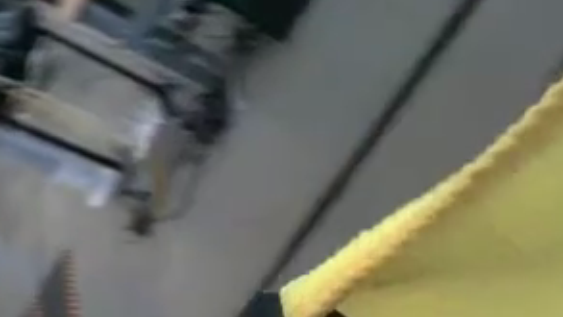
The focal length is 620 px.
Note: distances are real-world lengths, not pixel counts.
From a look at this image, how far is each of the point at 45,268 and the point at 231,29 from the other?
84.28 inches

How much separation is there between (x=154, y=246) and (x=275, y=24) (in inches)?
46.00

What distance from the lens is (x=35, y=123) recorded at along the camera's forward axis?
323.6 cm

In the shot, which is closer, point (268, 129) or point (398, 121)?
point (398, 121)

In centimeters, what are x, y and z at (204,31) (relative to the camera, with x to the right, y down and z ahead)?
(-37.1, -59.4, 297.9)

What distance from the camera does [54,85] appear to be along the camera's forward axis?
316.6cm

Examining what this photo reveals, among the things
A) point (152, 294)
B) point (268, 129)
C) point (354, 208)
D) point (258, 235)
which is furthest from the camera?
point (152, 294)

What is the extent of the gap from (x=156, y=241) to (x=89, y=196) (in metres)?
1.101

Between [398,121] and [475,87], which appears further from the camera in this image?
[398,121]

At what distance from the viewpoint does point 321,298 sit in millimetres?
100

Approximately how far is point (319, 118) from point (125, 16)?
3.763 ft

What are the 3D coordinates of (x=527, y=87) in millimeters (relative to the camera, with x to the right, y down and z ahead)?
(603, -172, 1620)

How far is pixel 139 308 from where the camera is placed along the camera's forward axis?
2.793m

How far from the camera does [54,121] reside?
127.38 inches

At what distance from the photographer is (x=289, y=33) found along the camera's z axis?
2.714m

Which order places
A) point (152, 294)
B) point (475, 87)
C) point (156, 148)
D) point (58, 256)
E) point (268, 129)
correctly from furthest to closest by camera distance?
point (58, 256), point (156, 148), point (152, 294), point (268, 129), point (475, 87)

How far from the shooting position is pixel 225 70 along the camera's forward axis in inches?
119.52

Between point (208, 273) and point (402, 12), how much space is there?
1210 mm

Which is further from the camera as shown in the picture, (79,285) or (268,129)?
(79,285)

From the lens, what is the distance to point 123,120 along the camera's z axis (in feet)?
11.092

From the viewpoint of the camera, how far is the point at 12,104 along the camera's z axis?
2.926 m

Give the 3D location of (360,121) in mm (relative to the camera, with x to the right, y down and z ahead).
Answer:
(252, -116, 2100)

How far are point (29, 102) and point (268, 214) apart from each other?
1.466m
